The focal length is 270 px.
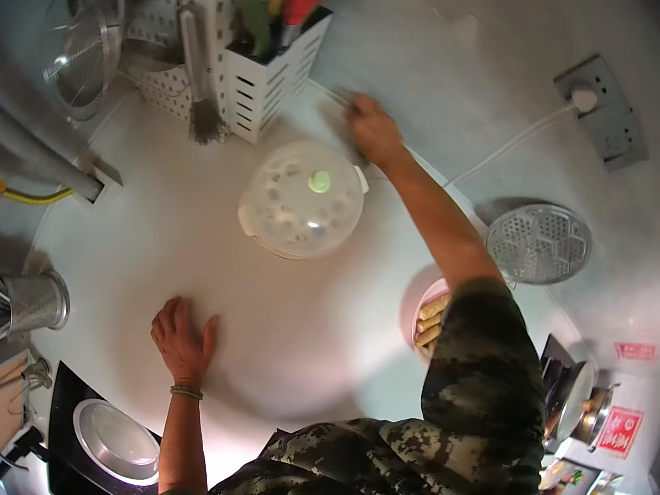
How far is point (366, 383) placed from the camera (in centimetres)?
48.5

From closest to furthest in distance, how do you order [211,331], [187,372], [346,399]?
1. [187,372]
2. [211,331]
3. [346,399]

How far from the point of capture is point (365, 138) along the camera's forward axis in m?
0.384

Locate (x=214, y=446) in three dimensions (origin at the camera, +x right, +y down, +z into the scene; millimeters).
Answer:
(-221, 383, 387)

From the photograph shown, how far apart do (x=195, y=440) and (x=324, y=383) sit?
0.831 ft

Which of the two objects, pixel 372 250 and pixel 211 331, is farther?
pixel 372 250

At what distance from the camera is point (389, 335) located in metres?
0.506

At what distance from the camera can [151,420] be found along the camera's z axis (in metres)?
0.334

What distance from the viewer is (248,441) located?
15.90 inches

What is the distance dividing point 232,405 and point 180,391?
0.385ft

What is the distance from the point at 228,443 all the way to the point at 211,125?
1.835ft

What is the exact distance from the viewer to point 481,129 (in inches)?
13.86

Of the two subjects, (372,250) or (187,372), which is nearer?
(187,372)

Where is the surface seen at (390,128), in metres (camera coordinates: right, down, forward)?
(0.094, -0.183, 0.383)

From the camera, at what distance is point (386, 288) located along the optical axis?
1.682 feet

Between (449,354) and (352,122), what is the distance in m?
0.348

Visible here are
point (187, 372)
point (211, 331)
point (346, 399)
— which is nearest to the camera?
point (187, 372)

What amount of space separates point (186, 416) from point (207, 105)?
1.442 ft

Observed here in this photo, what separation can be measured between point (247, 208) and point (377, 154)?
199mm

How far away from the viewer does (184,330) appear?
36.6cm

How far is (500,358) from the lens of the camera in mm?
181

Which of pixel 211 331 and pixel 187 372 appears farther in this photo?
pixel 211 331

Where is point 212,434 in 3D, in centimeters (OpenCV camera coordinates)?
(-22.4, 35.7, 39.7)
